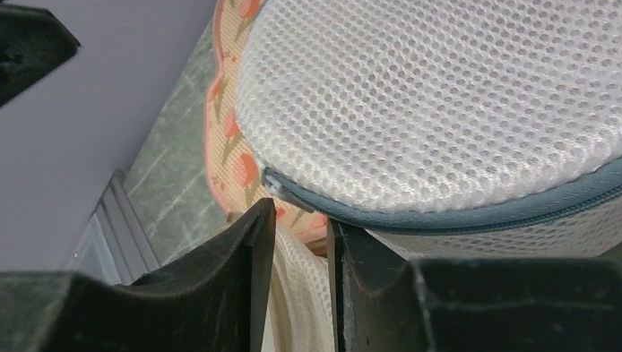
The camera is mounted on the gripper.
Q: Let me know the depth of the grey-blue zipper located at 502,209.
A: 102 millimeters.
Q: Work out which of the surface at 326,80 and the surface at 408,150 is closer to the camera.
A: The surface at 408,150.
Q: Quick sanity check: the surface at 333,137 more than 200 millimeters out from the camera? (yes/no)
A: No.
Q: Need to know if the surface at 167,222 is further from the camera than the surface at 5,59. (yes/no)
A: Yes.
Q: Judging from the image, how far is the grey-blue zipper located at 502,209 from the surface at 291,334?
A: 174 millimeters.
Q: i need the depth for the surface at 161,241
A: 445 millimeters.
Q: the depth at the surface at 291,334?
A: 239 millimeters.
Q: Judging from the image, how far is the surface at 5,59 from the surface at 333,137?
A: 94 millimeters.
